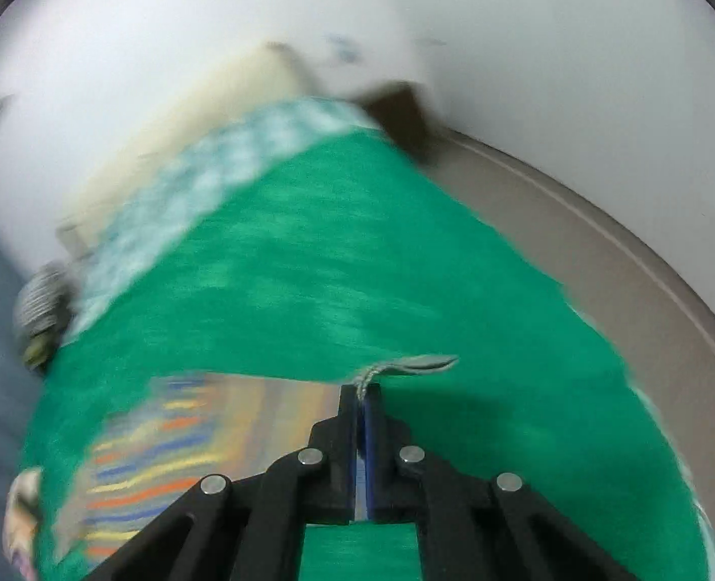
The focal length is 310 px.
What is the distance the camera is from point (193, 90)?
3.804ft

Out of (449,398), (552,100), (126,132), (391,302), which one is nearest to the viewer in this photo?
(449,398)

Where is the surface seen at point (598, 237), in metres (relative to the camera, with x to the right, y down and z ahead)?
(0.858, -0.204, 0.845)

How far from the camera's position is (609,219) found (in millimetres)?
843

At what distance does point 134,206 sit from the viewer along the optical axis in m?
1.297

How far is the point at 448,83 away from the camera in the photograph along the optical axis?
1324 mm

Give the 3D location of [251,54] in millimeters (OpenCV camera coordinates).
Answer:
(-512, -1180, 1133)

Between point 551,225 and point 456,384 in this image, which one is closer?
point 456,384

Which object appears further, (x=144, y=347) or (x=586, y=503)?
(x=144, y=347)

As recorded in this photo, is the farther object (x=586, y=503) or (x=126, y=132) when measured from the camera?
(x=126, y=132)

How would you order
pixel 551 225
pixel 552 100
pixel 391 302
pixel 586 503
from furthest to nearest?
pixel 551 225 > pixel 552 100 > pixel 391 302 > pixel 586 503

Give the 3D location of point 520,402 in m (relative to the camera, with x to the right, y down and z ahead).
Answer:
(0.123, 0.081, 0.198)

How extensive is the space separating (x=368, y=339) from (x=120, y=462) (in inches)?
18.46

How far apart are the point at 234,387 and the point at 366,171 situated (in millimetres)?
457

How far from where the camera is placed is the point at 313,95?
1.345 meters

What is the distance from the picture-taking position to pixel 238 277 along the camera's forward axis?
519 millimetres

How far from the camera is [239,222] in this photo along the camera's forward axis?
716 mm

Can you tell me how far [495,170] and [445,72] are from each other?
590mm

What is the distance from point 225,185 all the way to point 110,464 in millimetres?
999

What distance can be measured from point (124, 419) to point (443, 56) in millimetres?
1819

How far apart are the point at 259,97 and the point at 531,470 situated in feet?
5.340

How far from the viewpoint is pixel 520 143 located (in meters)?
1.126

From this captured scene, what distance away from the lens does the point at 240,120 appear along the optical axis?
1.267m
